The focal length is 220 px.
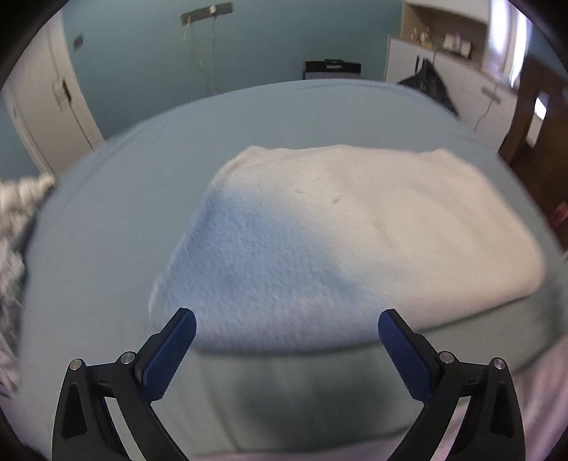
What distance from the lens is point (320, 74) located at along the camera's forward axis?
48.86 inches

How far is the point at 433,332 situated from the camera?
0.560ft

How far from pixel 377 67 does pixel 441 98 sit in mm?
821

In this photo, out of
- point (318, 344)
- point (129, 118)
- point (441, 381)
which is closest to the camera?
point (441, 381)

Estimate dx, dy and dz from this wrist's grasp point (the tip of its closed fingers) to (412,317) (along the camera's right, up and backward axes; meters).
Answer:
(0.118, -0.035, -0.041)

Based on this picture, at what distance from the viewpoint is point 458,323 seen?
0.558ft

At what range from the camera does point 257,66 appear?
1191mm

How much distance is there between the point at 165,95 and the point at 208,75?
34.9cm

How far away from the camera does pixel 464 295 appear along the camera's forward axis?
0.576ft

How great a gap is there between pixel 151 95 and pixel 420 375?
6.097 feet

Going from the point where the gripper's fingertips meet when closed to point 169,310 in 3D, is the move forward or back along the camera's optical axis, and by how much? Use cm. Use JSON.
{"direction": "forward", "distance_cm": 5.7}

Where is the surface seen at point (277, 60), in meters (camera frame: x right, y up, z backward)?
(-0.070, 1.348, -1.183)

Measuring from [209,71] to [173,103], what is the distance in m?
0.361

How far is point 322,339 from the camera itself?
0.169 meters

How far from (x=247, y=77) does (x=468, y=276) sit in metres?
1.725

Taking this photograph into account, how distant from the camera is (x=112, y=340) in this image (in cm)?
17.3

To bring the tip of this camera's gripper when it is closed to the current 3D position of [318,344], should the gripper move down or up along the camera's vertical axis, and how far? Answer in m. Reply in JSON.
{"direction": "down", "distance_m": 0.052}

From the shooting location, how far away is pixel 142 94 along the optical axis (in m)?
1.043

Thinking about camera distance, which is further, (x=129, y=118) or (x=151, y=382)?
(x=129, y=118)

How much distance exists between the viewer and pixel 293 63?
48.02 inches

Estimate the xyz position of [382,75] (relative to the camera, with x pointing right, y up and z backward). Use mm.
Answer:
(843, 1491, -1353)

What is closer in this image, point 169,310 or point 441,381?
point 441,381

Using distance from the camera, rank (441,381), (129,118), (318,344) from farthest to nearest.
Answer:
1. (129,118)
2. (318,344)
3. (441,381)

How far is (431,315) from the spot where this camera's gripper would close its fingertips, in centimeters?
15.1

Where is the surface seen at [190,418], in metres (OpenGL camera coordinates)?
(-0.088, -0.160, -0.135)

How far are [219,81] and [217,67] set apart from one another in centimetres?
12.1
